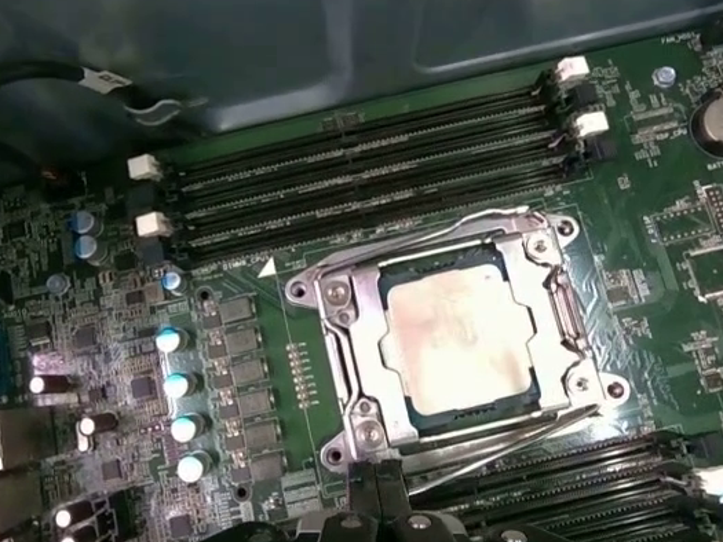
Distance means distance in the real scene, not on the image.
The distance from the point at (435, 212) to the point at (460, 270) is 24 mm.
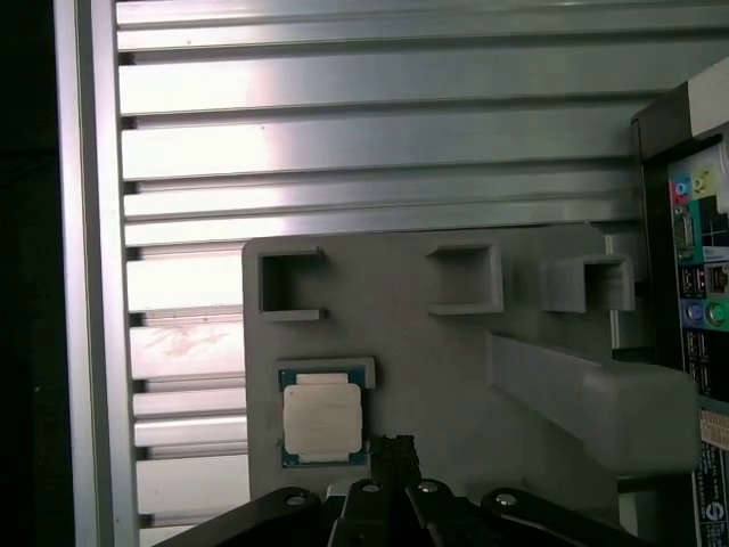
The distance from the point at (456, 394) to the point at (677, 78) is 241 mm.
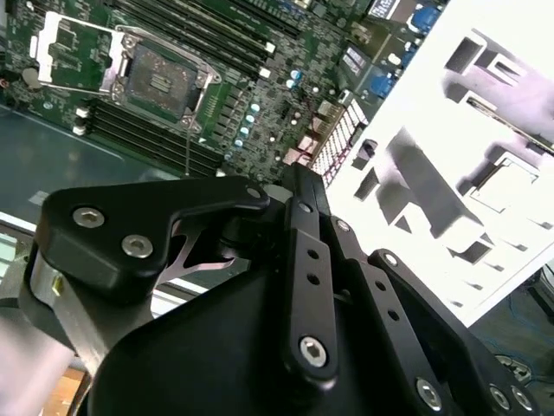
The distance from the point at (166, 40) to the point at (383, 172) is 260 mm.
